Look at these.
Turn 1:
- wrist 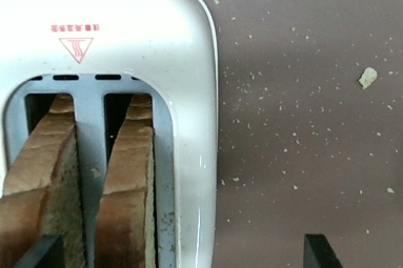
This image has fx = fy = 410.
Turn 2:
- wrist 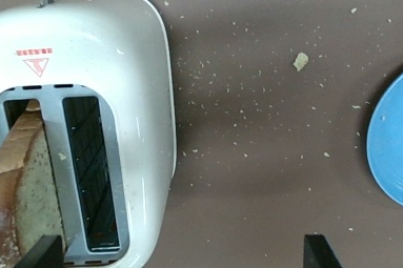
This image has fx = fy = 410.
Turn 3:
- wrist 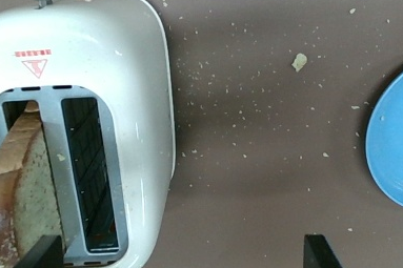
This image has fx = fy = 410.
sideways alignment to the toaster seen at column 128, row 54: 4.6 cm left
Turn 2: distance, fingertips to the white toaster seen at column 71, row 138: 16.2 cm
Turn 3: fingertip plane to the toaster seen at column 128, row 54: 12.4 cm
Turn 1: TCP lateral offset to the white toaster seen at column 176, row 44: 0.7 cm left
